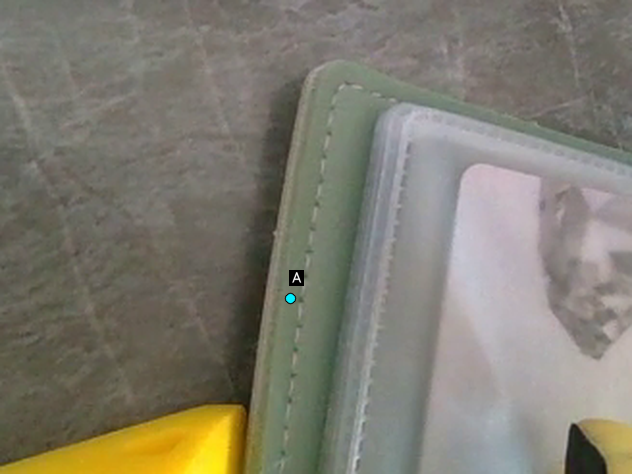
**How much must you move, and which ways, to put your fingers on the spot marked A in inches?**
left by 0.5 / up by 0.7 / forward by 0.4

